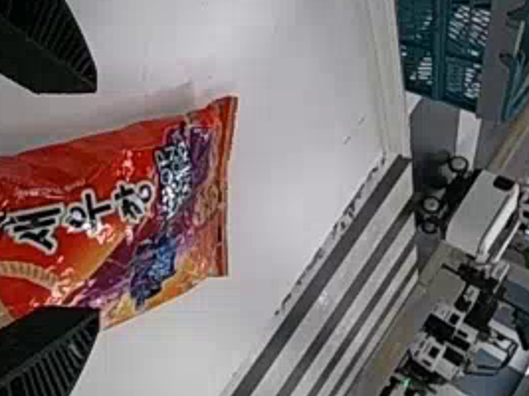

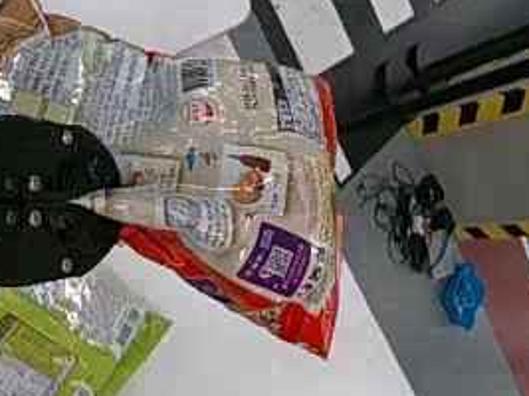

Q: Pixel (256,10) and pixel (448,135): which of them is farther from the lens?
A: pixel (448,135)
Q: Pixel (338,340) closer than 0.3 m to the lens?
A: no
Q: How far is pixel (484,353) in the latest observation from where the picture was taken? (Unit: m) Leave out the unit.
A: 2.44
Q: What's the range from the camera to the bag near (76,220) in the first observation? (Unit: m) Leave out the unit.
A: 0.24
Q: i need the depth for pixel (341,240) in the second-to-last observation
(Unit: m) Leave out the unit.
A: 3.05
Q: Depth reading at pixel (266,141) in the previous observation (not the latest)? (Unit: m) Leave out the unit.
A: 0.45
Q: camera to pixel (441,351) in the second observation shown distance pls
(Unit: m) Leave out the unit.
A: 2.15
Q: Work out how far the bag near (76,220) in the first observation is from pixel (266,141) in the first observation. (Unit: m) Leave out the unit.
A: 0.25
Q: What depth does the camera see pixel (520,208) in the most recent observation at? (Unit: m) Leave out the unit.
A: 2.06
